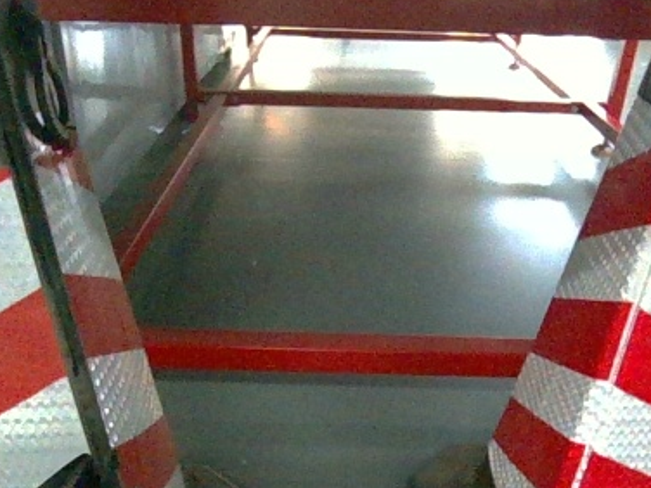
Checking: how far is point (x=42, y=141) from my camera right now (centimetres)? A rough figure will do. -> 42
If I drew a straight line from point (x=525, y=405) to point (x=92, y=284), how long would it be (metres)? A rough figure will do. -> 0.42
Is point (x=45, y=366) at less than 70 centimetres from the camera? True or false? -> True.
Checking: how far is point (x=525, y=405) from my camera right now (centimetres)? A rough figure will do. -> 66
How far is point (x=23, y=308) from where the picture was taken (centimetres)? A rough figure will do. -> 41
